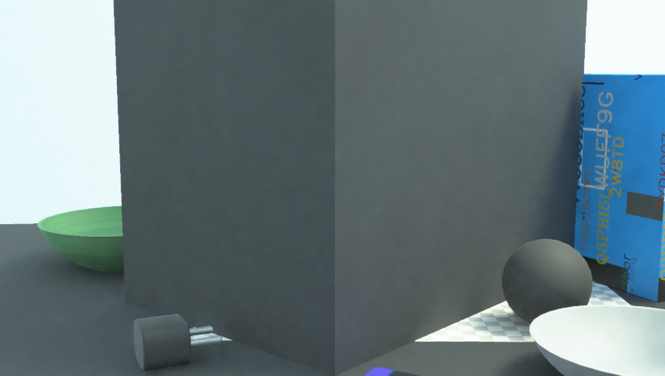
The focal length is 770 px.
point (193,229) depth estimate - 48.9 centimeters
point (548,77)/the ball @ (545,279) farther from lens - Point (548,77)
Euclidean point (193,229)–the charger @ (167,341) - 8.8 centimeters
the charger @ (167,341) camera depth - 42.3 centimeters
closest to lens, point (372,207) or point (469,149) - Point (372,207)
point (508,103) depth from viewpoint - 53.2 centimeters
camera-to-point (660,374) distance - 41.3 centimeters
